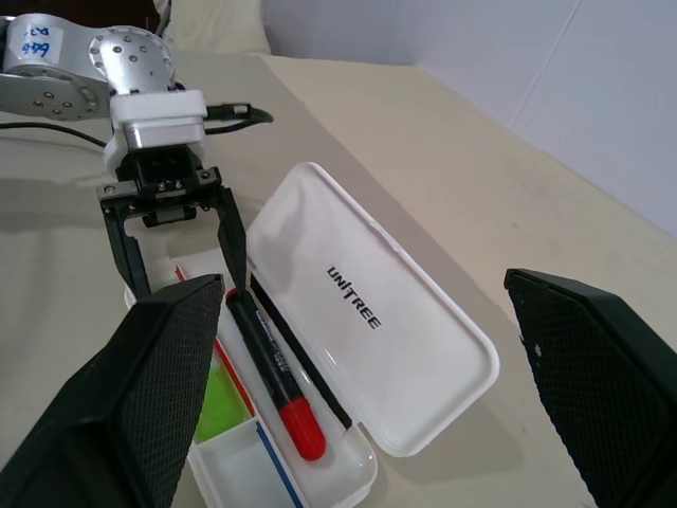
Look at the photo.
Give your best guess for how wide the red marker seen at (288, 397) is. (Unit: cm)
1.8 cm
